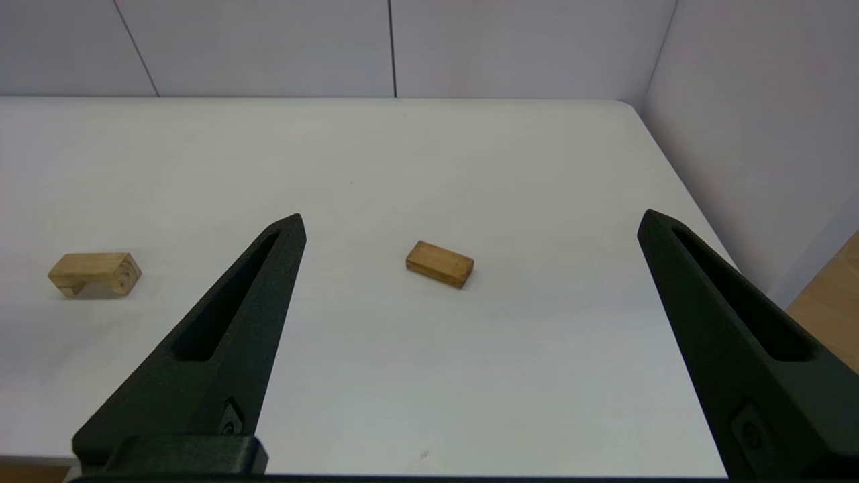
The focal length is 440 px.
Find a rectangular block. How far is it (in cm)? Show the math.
Pixel: (439, 264)
Endpoints: (409, 252), (470, 275)
Size in the image = √((470 - 409)² + (275 - 252)²) = 65 px
Physical size ≈ 6.7 cm
Depth = focal length · physical size / size in the image = 440 · 6.7 / 65 = 45.4 cm
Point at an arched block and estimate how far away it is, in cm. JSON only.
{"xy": [93, 273], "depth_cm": 40.9}
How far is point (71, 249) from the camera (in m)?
0.479
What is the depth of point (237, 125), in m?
0.698
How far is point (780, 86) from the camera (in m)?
0.459
